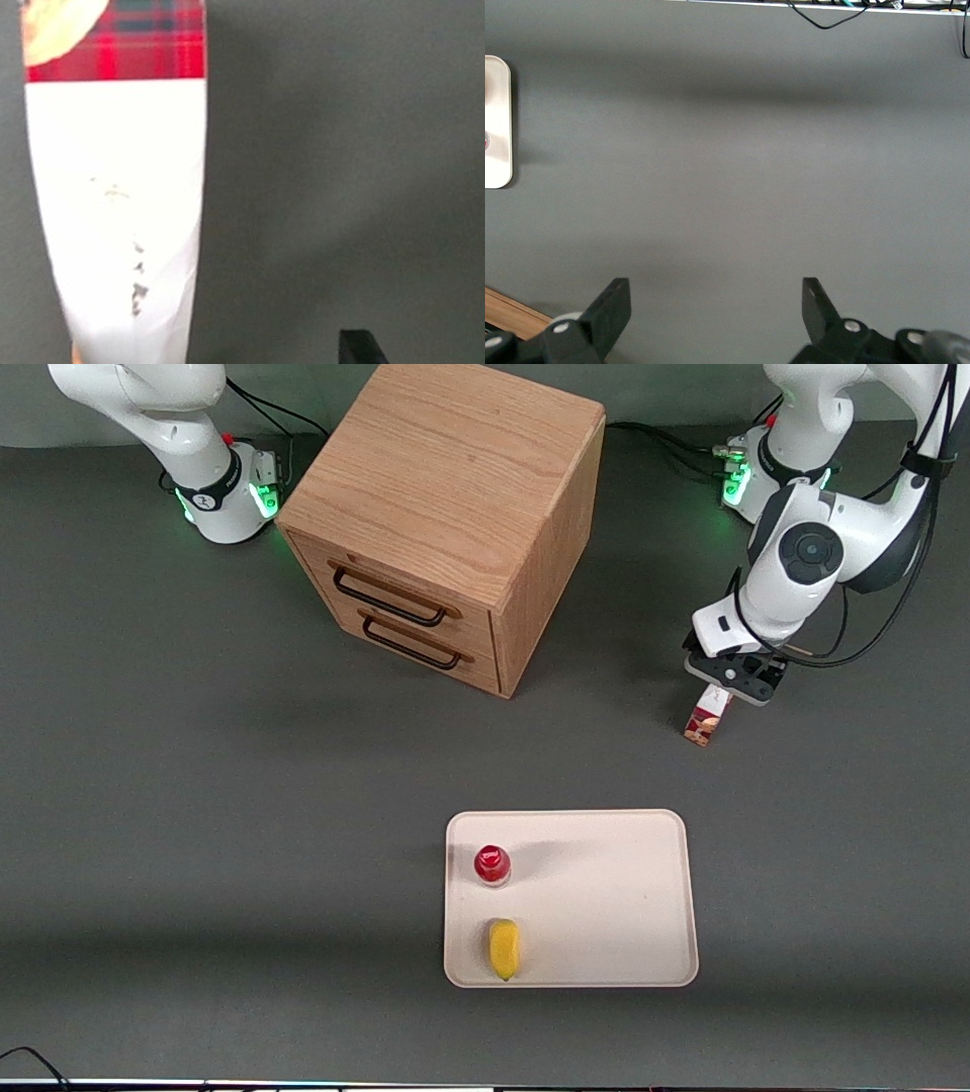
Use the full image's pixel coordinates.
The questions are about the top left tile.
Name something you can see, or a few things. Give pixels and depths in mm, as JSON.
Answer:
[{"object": "red cookie box", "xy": [119, 225], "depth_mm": 123}]

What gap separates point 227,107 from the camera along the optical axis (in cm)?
21.3

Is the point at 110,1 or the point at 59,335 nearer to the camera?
the point at 110,1

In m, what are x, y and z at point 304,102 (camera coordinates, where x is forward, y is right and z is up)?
(0.215, 0.021, 0.028)

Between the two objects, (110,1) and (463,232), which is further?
(463,232)

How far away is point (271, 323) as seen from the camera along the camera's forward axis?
234mm

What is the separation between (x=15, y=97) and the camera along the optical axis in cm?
20.6

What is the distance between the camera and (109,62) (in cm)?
11.7

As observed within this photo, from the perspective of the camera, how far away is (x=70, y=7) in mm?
116

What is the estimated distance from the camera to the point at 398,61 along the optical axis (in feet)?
0.702

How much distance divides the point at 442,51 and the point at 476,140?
3.4 cm

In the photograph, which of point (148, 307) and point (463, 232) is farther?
point (463, 232)

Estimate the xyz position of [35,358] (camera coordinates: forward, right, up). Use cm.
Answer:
(23.0, -7.7, -6.6)

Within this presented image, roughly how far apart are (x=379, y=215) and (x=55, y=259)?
0.131m

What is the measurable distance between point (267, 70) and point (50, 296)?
0.372 ft

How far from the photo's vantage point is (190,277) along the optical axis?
0.134 m

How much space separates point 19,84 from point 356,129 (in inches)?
4.64

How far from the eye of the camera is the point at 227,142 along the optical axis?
0.216m
